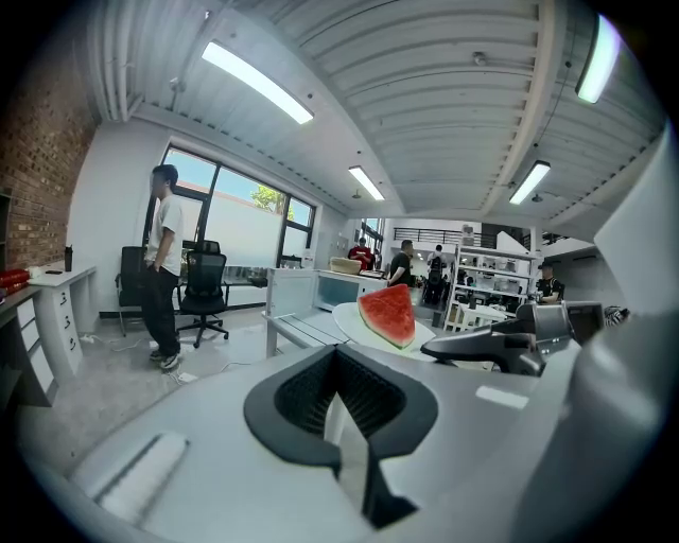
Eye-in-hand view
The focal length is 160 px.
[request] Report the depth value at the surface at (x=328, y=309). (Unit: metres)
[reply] 1.01 metres
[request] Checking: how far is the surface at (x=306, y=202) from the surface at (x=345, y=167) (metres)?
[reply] 1.56 metres
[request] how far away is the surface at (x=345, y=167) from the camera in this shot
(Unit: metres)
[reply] 2.75 metres
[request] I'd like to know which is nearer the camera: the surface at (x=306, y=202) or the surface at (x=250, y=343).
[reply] the surface at (x=250, y=343)
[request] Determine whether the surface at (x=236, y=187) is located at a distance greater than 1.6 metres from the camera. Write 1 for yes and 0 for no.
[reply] 1
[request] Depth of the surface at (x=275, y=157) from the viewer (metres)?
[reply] 2.56 metres
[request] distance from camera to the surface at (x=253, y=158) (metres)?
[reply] 2.32 metres
